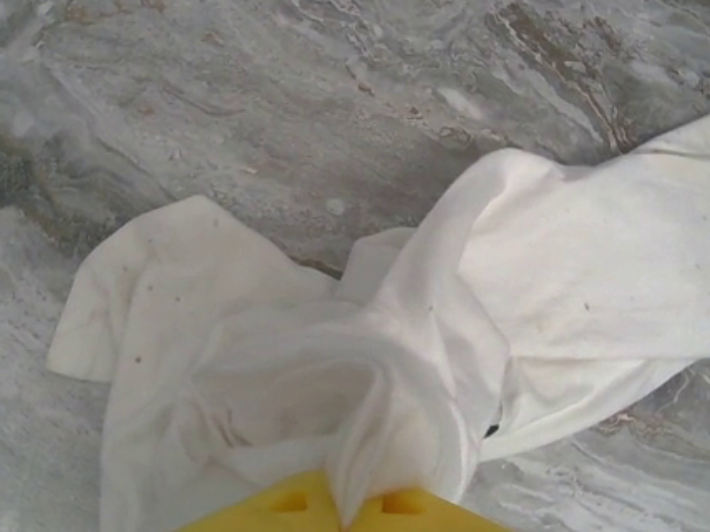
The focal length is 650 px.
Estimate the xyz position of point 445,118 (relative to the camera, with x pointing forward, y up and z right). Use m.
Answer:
(0.413, 0.093, 0.057)

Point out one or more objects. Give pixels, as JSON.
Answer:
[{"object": "cream-white t-shirt", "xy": [458, 317]}]

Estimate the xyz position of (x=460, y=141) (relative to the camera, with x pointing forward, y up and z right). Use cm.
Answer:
(41.1, 7.8, 6.6)

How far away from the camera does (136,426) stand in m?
0.301

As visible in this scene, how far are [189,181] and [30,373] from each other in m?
0.129

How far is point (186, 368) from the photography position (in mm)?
314

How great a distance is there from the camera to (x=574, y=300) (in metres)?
0.379

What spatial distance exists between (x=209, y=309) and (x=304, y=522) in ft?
0.860

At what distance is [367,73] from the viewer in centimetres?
40.8

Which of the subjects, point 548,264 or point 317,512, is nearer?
point 317,512

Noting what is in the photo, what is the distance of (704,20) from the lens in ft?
1.635

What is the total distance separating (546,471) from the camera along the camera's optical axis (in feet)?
1.188

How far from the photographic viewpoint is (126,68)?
368 millimetres

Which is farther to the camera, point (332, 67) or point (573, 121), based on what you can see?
point (573, 121)

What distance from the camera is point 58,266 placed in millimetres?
327

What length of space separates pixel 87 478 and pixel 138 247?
11.5 centimetres

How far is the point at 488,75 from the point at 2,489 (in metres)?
0.367

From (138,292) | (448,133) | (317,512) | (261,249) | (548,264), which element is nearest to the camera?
(317,512)
